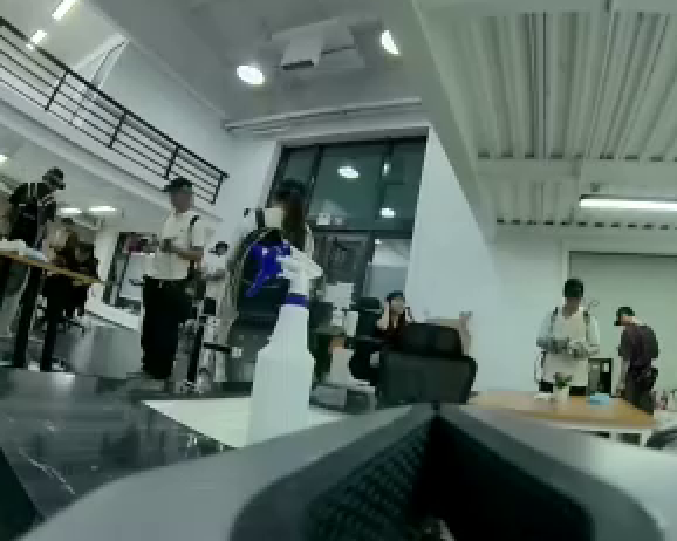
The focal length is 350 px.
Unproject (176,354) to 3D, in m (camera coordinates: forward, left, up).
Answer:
(2.778, 1.268, -0.653)

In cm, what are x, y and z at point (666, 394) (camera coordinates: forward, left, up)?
(318.9, -406.1, -176.5)

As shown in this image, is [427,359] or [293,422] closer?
[293,422]

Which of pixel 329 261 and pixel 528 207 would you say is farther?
pixel 329 261

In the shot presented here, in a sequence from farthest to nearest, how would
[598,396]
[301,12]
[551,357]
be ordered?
[301,12] > [551,357] > [598,396]

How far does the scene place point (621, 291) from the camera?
149.06 inches

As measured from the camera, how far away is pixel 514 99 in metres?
2.190

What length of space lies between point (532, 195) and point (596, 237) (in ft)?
4.536

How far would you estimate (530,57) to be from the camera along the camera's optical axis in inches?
69.43

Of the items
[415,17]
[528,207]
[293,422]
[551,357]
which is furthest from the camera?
[528,207]

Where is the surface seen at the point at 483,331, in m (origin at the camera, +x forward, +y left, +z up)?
(4.397, -1.887, -0.846)

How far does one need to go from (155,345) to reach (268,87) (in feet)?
17.223

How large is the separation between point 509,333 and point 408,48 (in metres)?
3.774

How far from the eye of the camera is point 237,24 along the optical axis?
5.105 metres

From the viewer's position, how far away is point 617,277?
151.11 inches

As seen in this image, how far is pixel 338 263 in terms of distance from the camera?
565.2 cm

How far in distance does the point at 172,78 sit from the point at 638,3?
6.728 m

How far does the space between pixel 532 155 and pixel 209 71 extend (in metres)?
5.843

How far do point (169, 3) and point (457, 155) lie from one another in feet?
18.073

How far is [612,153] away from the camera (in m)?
2.354

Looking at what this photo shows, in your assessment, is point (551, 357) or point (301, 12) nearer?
point (551, 357)

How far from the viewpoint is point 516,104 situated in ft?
7.296

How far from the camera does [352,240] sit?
560.9 cm
